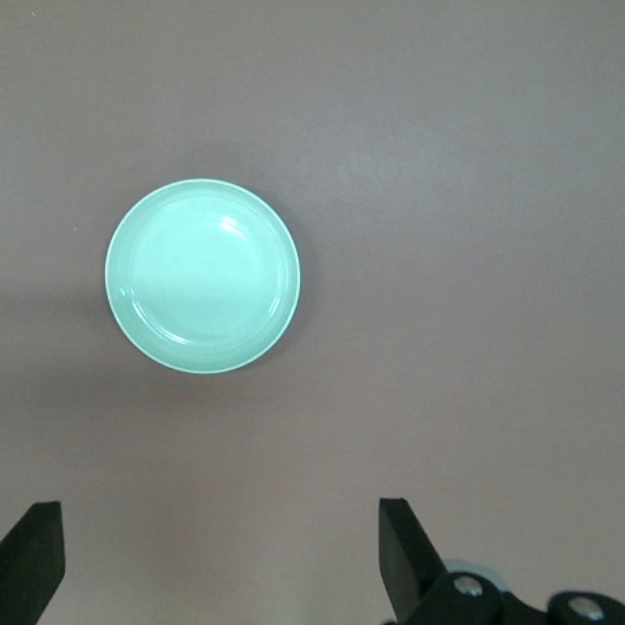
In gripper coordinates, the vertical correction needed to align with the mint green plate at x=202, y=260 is 7.0 cm up.
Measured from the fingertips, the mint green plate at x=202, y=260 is 41.4 cm away.
